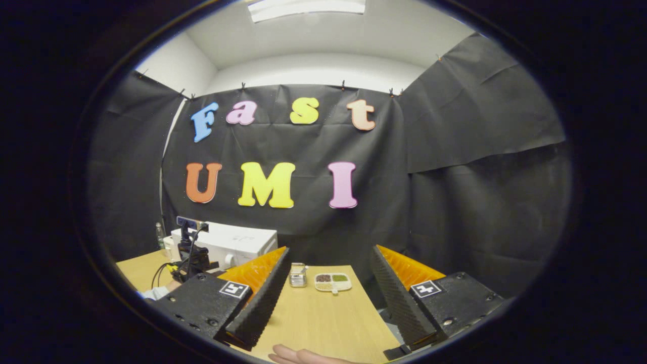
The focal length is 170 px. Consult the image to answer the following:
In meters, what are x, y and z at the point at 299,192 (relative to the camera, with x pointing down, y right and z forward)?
(0.050, -0.148, 0.941)

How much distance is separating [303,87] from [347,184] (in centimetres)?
91.7

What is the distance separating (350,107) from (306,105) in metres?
0.307

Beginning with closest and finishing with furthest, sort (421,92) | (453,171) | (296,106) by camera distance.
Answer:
(453,171), (421,92), (296,106)

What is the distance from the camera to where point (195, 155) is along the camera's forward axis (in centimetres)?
84.7

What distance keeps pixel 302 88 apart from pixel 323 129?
474mm

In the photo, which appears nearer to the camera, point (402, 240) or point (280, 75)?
point (402, 240)

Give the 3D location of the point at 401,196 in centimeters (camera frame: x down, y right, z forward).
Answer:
(7.9, 46.0, 90.3)

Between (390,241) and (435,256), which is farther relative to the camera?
(390,241)

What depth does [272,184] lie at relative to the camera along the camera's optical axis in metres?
0.947

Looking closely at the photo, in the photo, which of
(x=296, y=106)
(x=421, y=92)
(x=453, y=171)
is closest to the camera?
(x=453, y=171)

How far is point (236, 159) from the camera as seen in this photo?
0.951 m

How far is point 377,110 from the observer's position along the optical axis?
1.013m

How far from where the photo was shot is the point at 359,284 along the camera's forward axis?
1.890 ft

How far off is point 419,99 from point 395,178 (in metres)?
0.635

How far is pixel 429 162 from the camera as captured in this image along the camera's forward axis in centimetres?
74.6

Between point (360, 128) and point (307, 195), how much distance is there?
59.2 centimetres

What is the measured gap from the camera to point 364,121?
0.995 m

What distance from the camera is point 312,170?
959 mm

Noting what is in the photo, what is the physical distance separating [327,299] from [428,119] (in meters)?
1.137

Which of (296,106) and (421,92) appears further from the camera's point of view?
(296,106)

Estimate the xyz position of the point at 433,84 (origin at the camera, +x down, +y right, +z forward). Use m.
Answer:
(-0.707, 0.669, 0.632)

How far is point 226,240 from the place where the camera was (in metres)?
0.502
